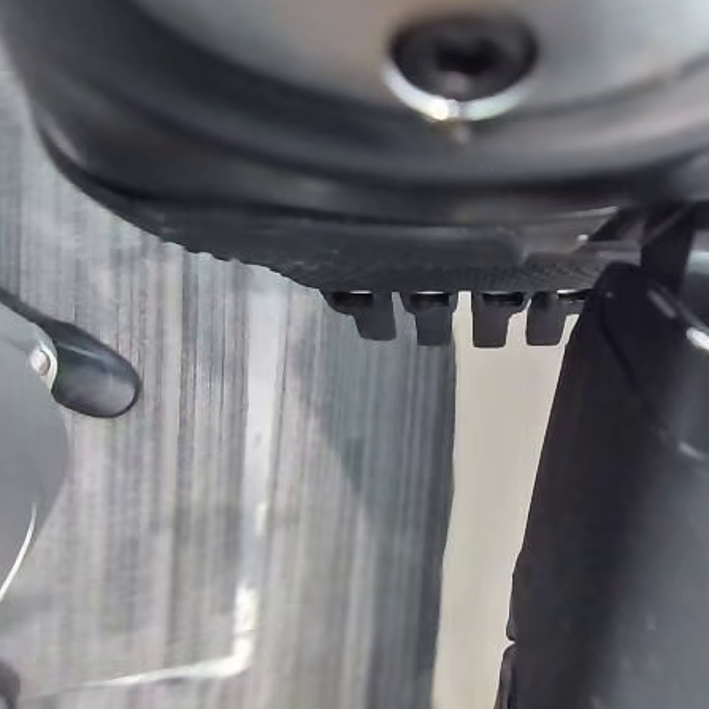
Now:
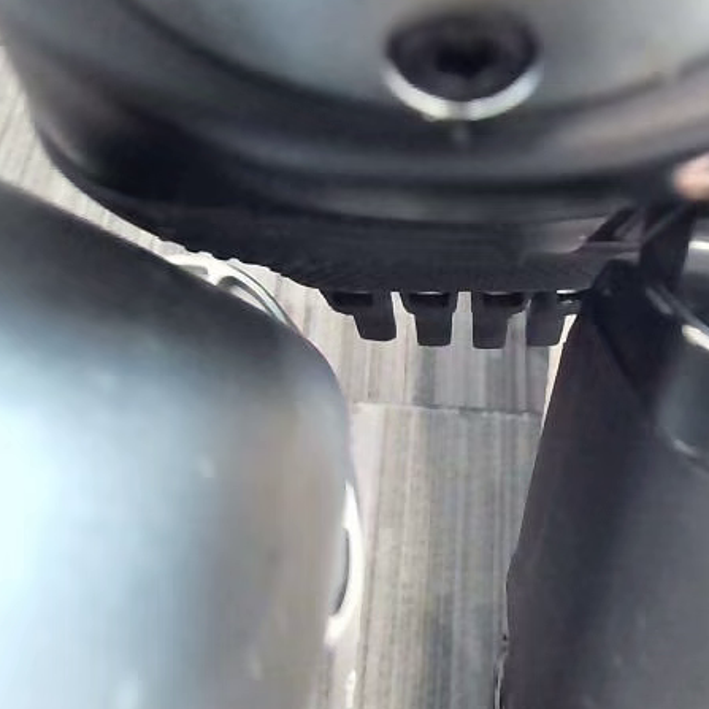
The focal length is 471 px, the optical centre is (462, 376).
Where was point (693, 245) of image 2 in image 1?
moved
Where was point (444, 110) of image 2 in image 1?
moved
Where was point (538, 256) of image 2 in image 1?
on the gripper
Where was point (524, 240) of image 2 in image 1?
on the gripper
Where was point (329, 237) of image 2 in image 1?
on the gripper
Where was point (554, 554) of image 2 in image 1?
on the gripper
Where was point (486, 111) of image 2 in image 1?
moved
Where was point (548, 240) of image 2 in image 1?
on the gripper
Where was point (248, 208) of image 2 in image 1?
on the gripper
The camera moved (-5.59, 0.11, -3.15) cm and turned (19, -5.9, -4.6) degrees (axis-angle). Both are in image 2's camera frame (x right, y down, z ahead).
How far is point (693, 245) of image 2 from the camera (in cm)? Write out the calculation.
In image 1: it moved, so can't triangulate
Depth ≈ 5.1 cm
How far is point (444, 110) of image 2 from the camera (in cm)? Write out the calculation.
In image 1: it moved, so can't triangulate
Depth ≈ 4.5 cm
